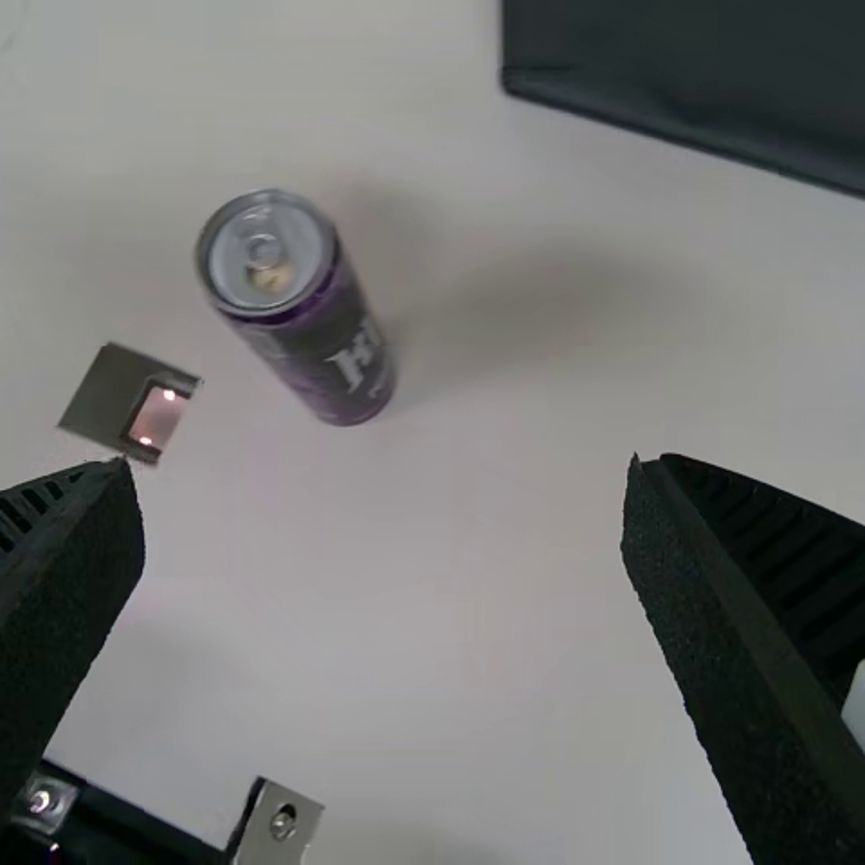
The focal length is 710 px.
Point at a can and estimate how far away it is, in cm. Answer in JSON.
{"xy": [300, 316], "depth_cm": 26.8}
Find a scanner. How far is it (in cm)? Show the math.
Position in the image: (109, 402)
Endpoints: (107, 447), (152, 357)
Apparent size = √((152 − 107)² + (447 − 357)²) = 101 px
Physical size ≈ 6.0 cm
Depth = focal length × physical size / apparent size = 710 × 6.0 / 101 = 42.2 cm
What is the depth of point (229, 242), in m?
0.27
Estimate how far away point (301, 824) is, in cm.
35.2
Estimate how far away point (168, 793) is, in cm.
36.2
